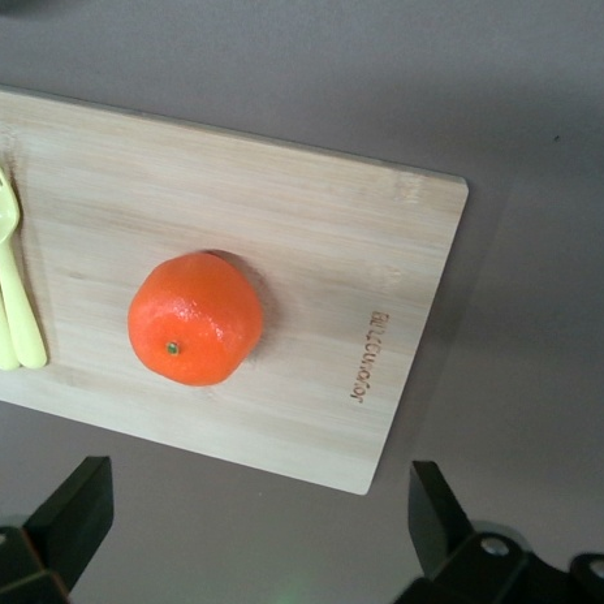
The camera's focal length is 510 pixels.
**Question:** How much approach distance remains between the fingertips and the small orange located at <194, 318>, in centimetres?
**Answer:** 10.4 cm

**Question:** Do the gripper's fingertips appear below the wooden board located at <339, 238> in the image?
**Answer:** yes

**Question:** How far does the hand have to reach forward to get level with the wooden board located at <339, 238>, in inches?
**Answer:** 5.1 in

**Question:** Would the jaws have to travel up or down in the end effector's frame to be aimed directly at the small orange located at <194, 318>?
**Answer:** up

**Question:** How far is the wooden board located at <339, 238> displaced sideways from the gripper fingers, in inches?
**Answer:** right: 1.4 in

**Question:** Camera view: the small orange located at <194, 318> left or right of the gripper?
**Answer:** left

